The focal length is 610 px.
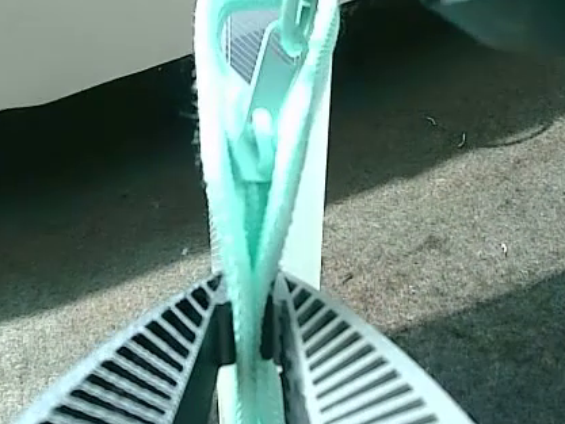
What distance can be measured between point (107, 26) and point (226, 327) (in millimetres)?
322

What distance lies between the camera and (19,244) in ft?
1.551

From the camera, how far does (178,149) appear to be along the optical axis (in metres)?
0.502

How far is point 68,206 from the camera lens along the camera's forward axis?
488mm

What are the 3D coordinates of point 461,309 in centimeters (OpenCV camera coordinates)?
(10.4, 5.7, 35.4)

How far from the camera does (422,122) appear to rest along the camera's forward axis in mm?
473

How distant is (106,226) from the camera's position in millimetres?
463

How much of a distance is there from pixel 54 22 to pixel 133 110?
0.167 m

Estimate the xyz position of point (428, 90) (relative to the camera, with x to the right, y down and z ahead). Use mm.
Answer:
(120, -100, 497)

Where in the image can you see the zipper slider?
[273,102]

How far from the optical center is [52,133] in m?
0.558

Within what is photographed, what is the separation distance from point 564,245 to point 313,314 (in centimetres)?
29.4

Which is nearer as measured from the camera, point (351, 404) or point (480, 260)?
point (351, 404)

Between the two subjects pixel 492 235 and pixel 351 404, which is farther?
pixel 492 235

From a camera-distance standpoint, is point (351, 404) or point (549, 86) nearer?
point (351, 404)

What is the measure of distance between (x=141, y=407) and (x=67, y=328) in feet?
1.103

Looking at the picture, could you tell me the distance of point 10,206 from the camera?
505 mm

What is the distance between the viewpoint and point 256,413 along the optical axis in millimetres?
127
